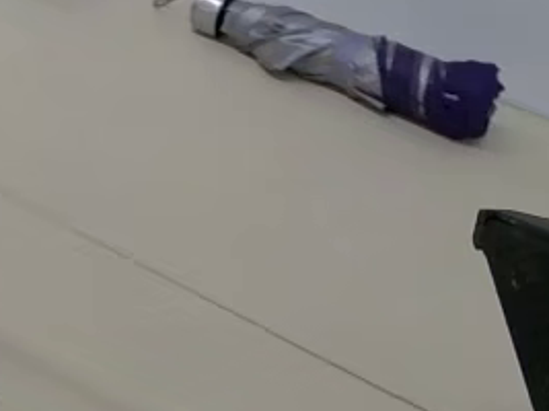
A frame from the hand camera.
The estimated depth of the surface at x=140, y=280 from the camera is 14.8 inches.
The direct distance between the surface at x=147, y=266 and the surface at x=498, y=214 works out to 11.6 inches.
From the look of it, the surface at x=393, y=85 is 23.5 inches from the camera.
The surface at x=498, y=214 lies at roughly 4.3 inches from the camera.
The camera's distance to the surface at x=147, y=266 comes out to 15.3 inches.
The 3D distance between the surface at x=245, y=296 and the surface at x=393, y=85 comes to 10.4 inches.
